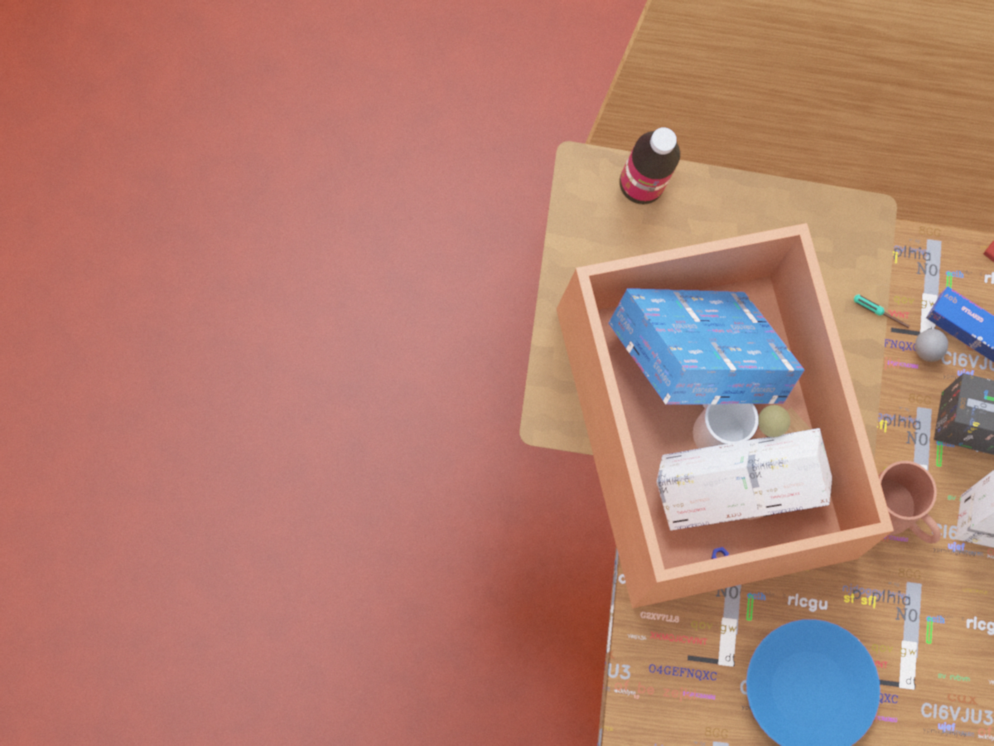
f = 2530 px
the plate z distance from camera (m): 3.17
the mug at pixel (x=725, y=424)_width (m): 0.05
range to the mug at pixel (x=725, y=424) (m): 3.24
